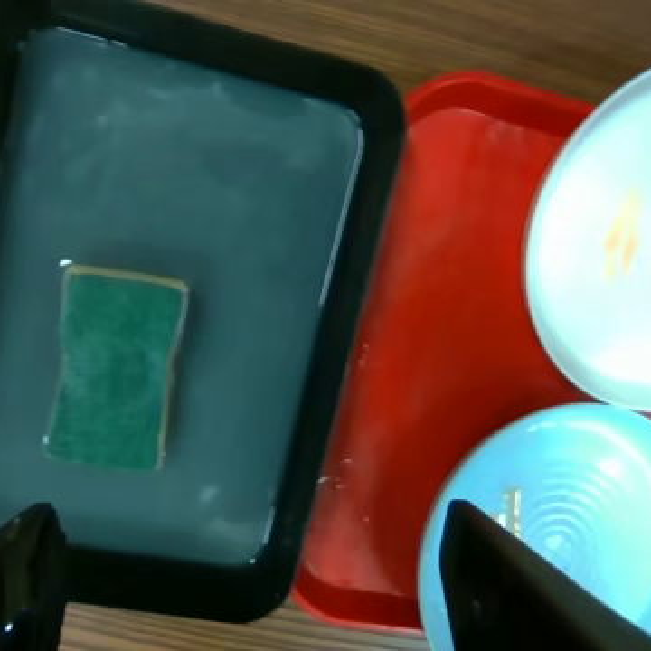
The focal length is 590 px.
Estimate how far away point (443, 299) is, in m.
0.316
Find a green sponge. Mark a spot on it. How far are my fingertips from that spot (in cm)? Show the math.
Where the fingertips would meet: at (248, 534), depth ≈ 9.5 cm
Green sponge: at (118, 367), depth ≈ 27.2 cm
Ahead = object depth − fingertip depth = 27.2 − 9.5 = 17.7 cm
Right of the fingertips ≈ -6.2 cm
Down from the fingertips ≈ -1.5 cm
Total distance = √(ahead² + right² + down²) = √(17.7² + (-6.2)² + (-1.5)²) = 18.8 cm
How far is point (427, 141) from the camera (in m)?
0.301
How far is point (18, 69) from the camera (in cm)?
27.1
